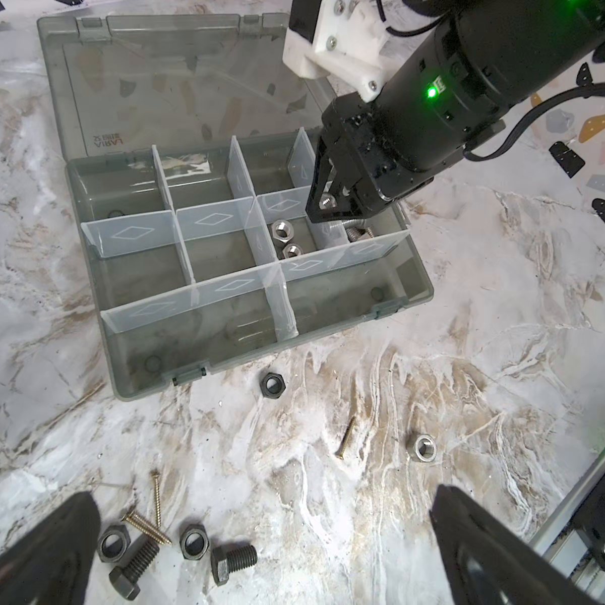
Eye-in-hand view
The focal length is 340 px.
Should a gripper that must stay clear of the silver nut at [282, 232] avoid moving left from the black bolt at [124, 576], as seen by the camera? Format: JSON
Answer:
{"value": "no"}
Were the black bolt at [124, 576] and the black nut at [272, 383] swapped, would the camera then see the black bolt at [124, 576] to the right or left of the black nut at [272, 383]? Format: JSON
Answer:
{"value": "right"}
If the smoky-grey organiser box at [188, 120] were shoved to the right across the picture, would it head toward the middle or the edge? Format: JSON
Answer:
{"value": "the middle"}
